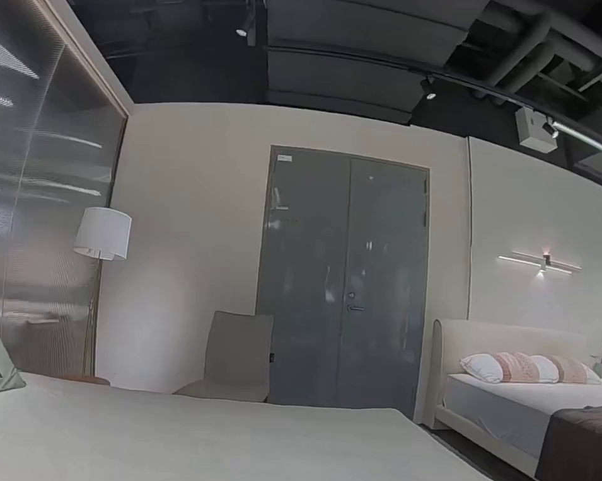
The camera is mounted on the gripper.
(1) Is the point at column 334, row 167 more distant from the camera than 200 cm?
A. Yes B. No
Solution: A
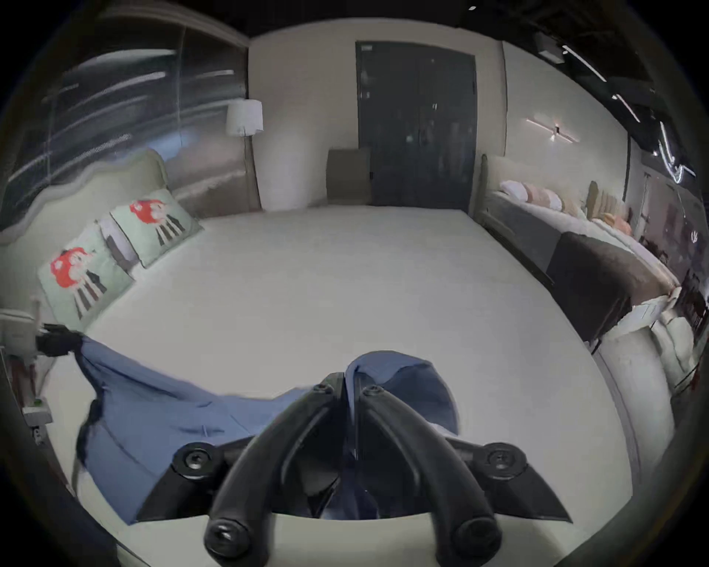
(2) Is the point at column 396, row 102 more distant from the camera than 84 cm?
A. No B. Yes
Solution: B
